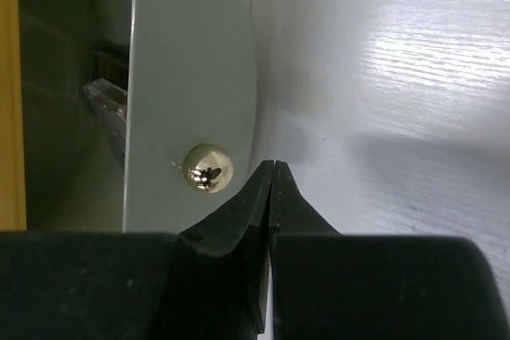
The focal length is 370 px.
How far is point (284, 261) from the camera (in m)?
0.03
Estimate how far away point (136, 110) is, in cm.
13.7
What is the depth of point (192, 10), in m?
0.14
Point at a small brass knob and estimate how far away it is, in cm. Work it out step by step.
Position in the image: (208, 170)
Edge pixels: (197, 190), (219, 147)
Size in pixels = √((219 - 197)² + (190 - 147)²) = 48 px
Actual size ≈ 2.1 cm
Distance from the camera = focal length × actual size / size in pixels = 370 × 2.1 / 48 = 16.2 cm
